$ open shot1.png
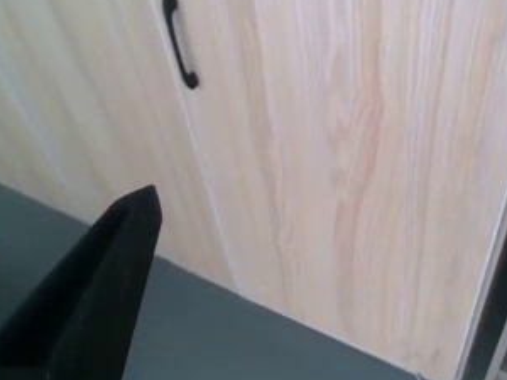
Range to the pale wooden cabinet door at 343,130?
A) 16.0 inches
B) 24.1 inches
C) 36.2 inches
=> B
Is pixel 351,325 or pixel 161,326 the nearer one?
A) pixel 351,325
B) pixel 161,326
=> A
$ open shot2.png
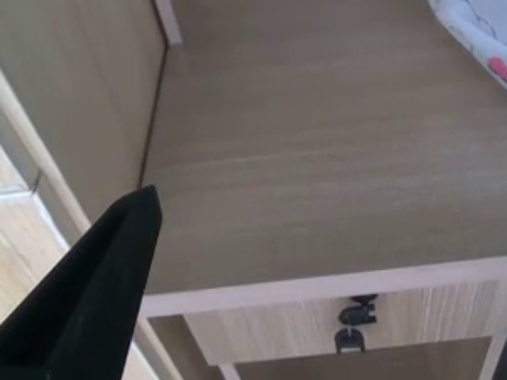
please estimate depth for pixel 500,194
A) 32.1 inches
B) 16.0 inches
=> B
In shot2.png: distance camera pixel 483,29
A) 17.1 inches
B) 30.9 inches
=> A
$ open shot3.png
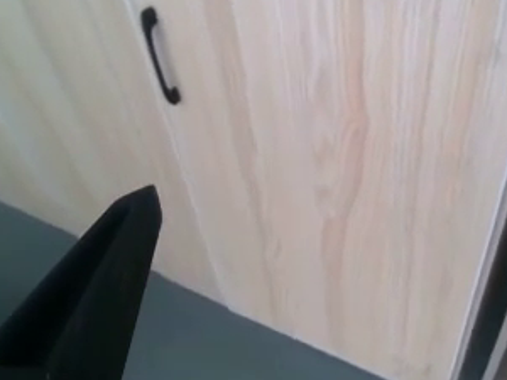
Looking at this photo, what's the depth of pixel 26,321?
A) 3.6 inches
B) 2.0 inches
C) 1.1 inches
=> A
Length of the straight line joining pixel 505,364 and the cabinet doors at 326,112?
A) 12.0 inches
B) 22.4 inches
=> B
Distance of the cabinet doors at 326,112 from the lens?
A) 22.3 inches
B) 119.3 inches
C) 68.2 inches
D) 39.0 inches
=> A
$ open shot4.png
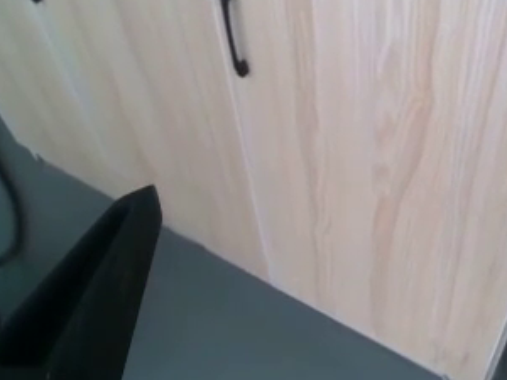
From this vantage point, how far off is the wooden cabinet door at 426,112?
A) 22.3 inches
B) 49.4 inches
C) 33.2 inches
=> A
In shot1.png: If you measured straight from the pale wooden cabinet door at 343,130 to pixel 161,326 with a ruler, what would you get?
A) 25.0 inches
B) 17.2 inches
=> A
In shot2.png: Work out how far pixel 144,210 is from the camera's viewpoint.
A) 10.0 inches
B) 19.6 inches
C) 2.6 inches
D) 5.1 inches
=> D
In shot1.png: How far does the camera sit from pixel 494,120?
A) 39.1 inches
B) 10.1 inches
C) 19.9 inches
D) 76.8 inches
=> C
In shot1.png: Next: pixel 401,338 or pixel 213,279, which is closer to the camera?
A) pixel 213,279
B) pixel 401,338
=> B
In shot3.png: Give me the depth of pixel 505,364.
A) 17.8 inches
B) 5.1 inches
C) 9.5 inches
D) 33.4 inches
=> D
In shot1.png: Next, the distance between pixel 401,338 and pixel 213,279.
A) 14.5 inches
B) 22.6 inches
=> A
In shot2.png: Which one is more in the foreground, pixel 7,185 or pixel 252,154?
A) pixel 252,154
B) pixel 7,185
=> B
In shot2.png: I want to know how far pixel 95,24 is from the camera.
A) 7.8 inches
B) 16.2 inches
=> B
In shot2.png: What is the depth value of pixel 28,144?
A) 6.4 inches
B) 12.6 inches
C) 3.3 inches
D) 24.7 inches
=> B
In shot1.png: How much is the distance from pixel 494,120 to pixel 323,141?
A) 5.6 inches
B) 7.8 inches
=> B
